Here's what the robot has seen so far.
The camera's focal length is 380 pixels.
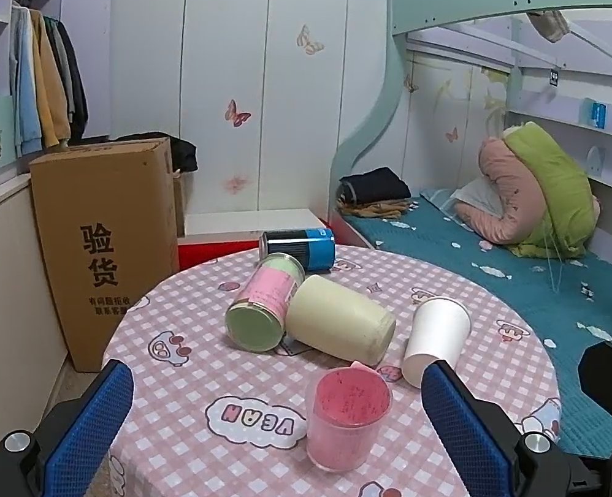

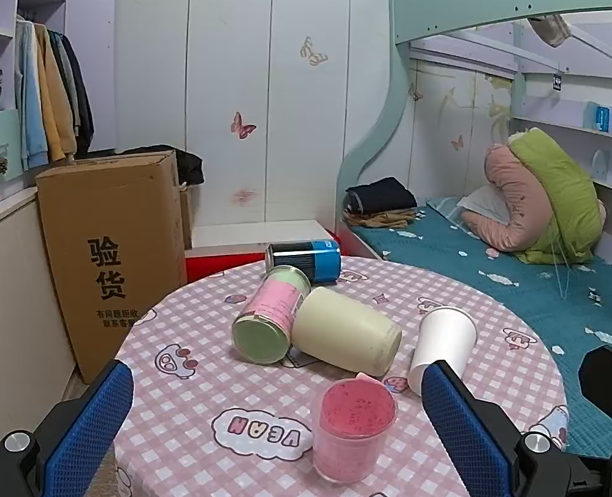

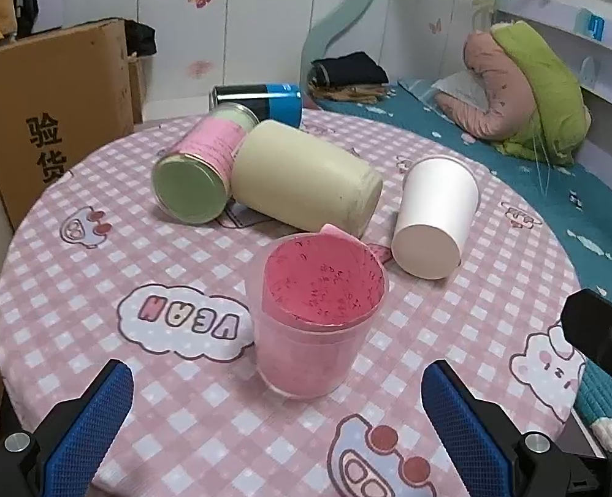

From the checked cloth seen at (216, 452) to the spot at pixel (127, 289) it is fourteen centimetres.
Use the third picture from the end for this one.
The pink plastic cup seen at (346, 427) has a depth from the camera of twenty-four centimetres.
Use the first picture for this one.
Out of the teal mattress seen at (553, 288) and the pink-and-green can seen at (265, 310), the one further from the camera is the teal mattress.
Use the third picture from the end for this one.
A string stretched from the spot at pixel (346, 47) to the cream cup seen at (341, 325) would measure one hundred seventy-one centimetres.
